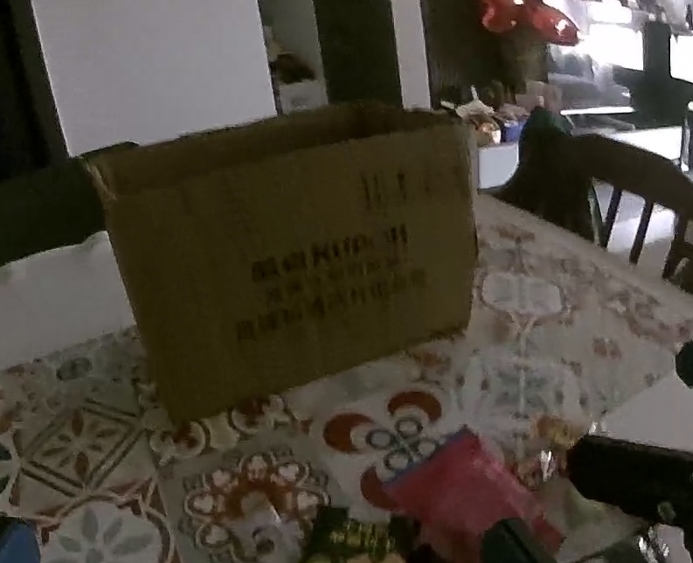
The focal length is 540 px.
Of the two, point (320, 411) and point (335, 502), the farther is point (320, 411).
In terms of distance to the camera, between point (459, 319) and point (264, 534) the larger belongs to point (459, 319).
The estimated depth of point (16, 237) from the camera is 64 centimeters.
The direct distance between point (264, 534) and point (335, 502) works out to 4 centimeters.
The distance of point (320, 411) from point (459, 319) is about 13 centimeters.
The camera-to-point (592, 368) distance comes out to 34 centimeters.
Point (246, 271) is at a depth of 29 centimeters.
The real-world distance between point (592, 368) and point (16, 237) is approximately 70 centimeters.
